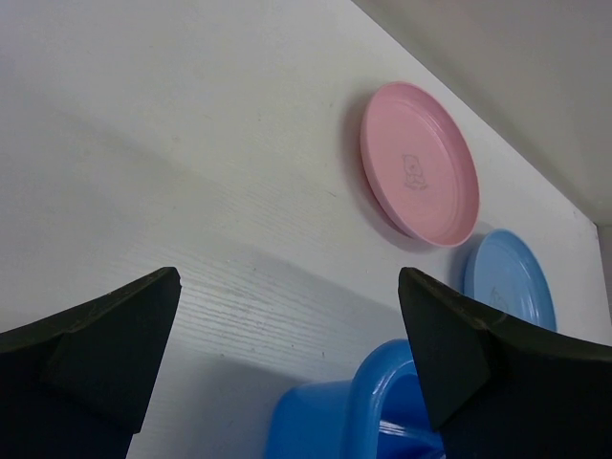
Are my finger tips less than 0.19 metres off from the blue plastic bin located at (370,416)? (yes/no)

yes

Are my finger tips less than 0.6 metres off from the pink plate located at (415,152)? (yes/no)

yes

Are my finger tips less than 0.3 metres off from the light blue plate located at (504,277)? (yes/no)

no

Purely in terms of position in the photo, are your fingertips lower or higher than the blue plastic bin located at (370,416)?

higher

